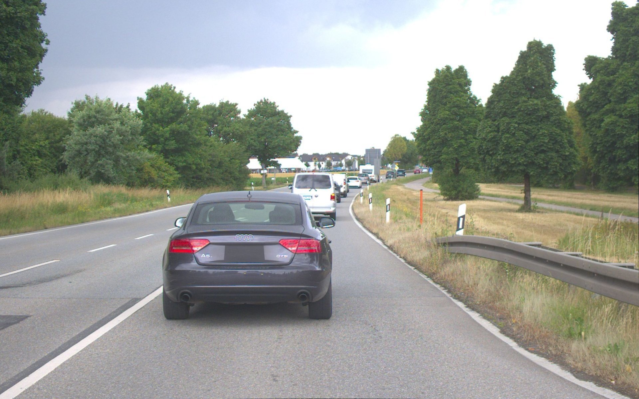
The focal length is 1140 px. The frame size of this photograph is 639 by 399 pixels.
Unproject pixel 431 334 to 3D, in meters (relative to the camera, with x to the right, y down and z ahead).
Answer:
(1.14, 1.38, 11.38)

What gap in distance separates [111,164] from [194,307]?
64271mm

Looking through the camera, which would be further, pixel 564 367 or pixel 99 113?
pixel 99 113

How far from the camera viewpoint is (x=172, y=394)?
8192mm

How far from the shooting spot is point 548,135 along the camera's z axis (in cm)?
6693

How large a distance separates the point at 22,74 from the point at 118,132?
125 feet

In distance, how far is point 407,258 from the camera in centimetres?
2282

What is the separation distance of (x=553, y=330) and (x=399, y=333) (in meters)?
1.54

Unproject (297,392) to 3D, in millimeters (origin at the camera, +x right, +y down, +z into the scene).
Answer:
(-144, 1414, 8234)

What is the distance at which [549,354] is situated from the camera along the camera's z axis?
989 cm

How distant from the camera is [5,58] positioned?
35569 mm

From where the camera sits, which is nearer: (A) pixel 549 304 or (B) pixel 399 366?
(B) pixel 399 366

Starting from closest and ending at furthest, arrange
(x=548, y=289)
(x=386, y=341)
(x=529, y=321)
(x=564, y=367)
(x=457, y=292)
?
(x=564, y=367) → (x=386, y=341) → (x=529, y=321) → (x=548, y=289) → (x=457, y=292)

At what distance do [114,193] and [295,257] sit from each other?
172 ft

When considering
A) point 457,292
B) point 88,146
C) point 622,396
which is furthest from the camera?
point 88,146

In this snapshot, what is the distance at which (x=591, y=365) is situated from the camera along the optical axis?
9.09 metres

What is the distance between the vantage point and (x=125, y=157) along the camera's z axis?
2976 inches

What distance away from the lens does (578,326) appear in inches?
427

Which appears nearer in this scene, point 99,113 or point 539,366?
point 539,366

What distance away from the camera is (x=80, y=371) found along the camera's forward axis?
9.09 m

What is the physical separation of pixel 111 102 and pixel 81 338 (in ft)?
214

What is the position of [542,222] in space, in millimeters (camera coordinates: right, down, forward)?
(10947, 1299, 55523)

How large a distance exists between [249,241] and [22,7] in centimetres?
2677
